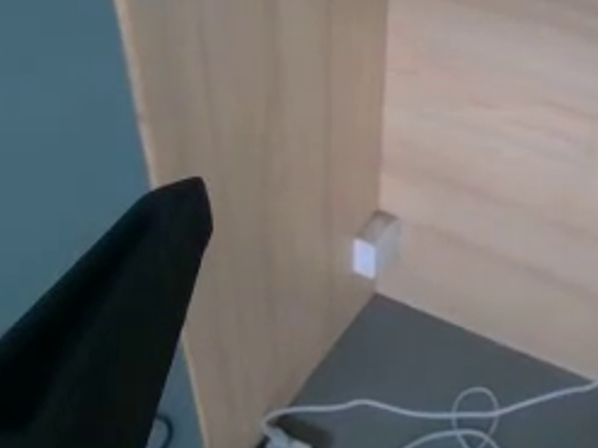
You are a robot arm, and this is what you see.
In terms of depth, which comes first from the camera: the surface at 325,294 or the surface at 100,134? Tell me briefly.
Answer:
Looks like the surface at 325,294.
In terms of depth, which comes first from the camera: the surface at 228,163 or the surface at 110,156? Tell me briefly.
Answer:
Looks like the surface at 228,163.
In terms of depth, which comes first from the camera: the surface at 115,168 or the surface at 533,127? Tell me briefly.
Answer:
Looks like the surface at 533,127.
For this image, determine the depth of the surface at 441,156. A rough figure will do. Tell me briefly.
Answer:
That's 111 centimetres.
